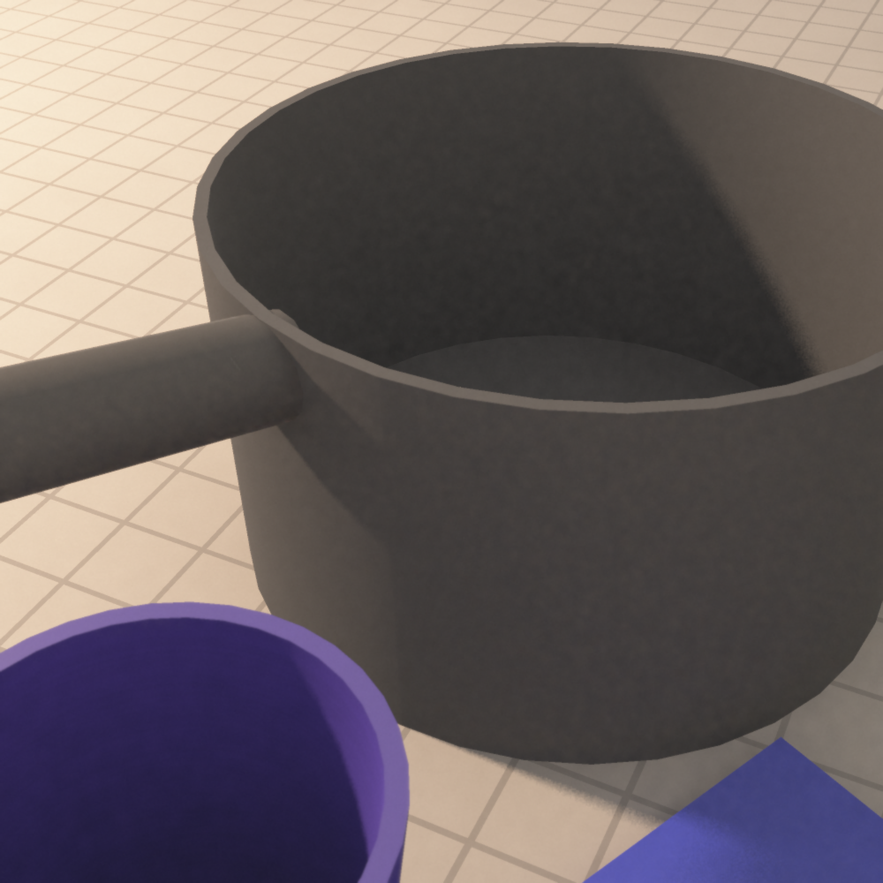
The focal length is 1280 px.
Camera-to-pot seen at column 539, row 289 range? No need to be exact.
15 inches

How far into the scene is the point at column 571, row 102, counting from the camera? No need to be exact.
14 inches

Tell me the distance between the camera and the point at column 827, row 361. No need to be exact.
14 inches

